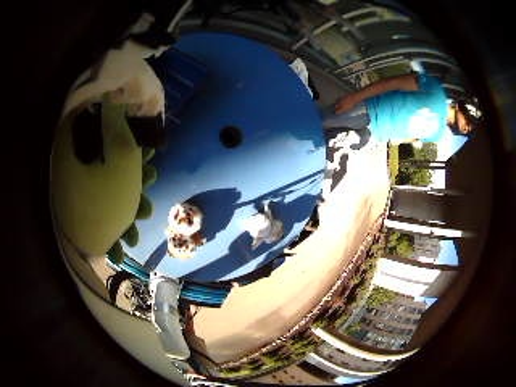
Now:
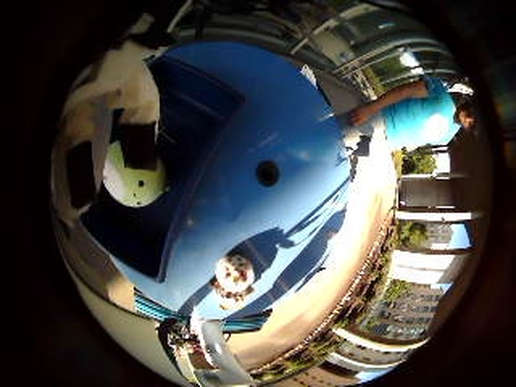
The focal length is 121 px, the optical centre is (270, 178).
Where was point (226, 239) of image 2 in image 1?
[184, 188]
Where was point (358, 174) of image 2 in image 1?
[346, 174]
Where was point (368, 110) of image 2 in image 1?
[351, 99]
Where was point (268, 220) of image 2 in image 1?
[227, 179]
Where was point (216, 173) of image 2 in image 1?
[186, 130]
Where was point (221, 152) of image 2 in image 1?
[193, 114]
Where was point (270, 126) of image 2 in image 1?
[240, 99]
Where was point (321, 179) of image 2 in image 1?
[289, 155]
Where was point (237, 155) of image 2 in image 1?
[206, 118]
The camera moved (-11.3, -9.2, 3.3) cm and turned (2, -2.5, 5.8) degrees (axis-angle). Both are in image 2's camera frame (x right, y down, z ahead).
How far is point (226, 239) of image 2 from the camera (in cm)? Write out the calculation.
In image 1: (184, 188)
Lens distortion: too large to triangulate
Depth ≈ 27.6 cm
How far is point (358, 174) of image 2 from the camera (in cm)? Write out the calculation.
In image 1: (346, 174)
Lens distortion: too large to triangulate
Depth ≈ 237.5 cm
